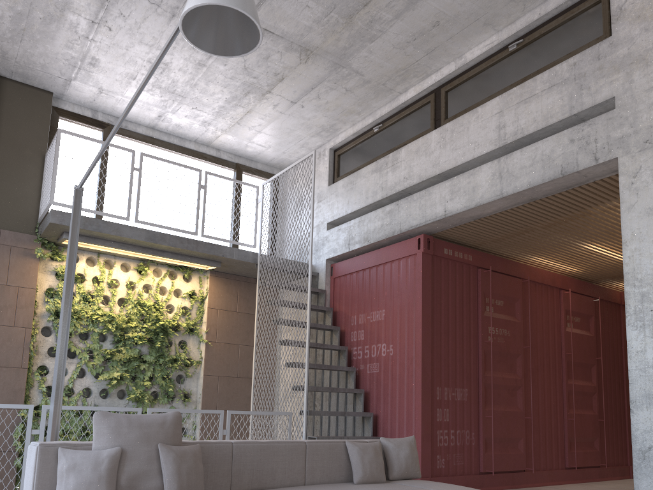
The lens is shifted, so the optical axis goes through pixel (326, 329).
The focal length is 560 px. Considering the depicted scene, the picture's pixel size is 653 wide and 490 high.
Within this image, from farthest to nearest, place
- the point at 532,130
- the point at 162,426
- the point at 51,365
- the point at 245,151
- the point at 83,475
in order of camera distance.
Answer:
the point at 245,151 → the point at 51,365 → the point at 532,130 → the point at 162,426 → the point at 83,475

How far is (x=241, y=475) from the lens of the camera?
3944mm

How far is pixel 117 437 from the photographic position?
3337 mm

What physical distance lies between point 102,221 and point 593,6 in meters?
5.72

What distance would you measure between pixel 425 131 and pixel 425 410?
3.41 meters

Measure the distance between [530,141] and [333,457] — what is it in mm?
3782

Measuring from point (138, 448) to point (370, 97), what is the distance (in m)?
5.73

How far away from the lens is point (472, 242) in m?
7.27

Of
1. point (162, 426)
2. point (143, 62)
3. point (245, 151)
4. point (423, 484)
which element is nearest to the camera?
point (162, 426)

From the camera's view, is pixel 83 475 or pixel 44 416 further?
pixel 44 416

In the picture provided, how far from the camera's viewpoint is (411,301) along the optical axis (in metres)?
6.85

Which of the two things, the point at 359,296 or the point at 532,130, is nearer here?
the point at 532,130

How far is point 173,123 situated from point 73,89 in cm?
138

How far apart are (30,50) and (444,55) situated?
4838 mm

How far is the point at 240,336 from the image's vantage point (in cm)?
862

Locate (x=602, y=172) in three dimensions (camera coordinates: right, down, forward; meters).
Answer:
(2.52, -1.43, 5.09)

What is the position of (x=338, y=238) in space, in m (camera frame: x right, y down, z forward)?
(0.18, -1.30, 8.06)

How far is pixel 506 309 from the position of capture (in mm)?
7626

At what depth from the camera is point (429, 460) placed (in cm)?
648

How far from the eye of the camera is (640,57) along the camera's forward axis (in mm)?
4712

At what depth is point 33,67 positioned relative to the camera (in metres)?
6.91

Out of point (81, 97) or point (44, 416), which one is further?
point (81, 97)

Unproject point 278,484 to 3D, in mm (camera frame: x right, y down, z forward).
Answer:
(-349, 1141, 4111)
